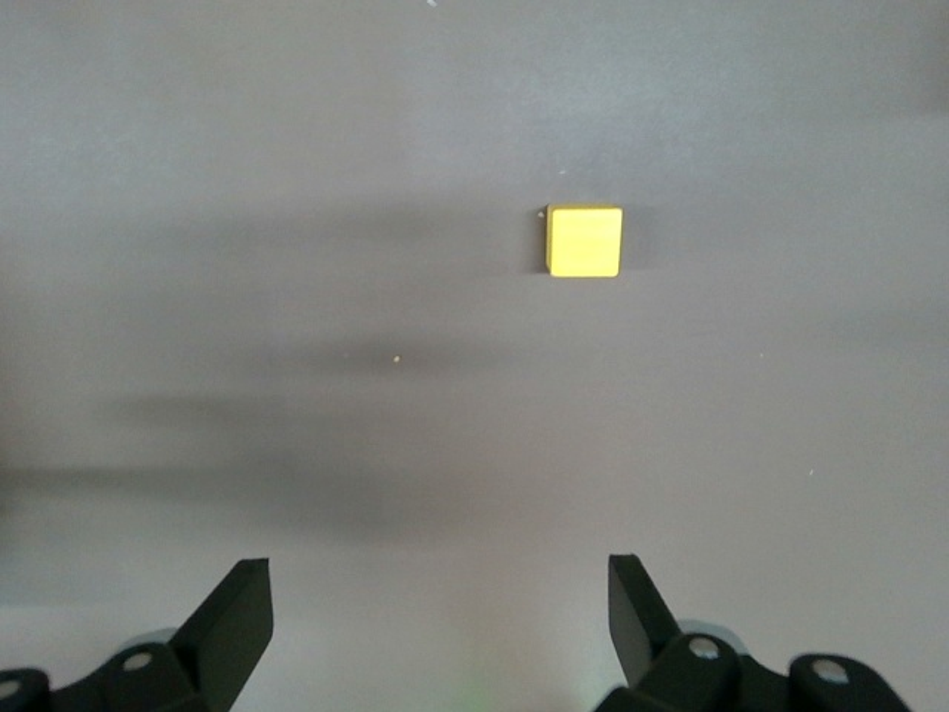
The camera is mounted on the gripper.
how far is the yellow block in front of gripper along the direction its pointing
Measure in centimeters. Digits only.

27.4

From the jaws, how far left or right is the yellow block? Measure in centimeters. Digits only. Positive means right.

9.2

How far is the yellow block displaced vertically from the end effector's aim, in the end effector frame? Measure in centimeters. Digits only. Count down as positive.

-12.1

